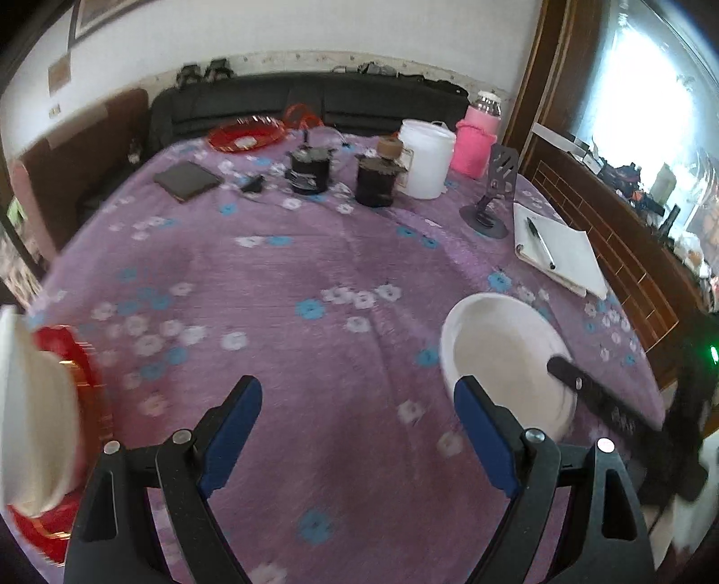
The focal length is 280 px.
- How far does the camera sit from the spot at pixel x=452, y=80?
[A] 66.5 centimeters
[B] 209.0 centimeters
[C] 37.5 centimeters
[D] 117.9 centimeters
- D
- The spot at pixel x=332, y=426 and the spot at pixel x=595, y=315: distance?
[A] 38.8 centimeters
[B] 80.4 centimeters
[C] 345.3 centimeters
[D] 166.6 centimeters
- A
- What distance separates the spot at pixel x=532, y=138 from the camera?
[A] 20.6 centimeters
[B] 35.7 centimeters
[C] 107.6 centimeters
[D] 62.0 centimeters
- C
